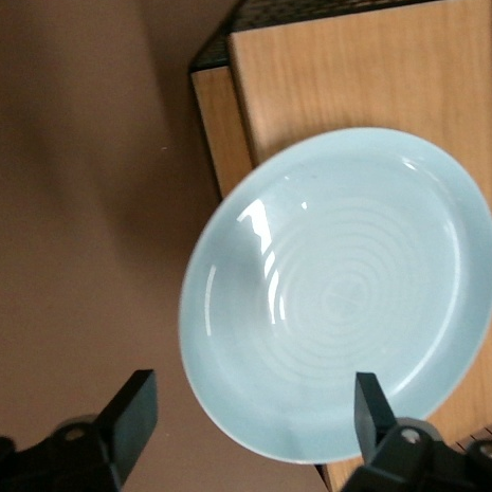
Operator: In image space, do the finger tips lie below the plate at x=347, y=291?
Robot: yes
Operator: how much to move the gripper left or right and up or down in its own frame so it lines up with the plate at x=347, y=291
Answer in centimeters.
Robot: right by 4.5 cm, up by 2.4 cm
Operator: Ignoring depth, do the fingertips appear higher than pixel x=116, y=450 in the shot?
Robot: yes
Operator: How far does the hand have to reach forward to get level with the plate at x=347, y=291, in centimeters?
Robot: 6.4 cm
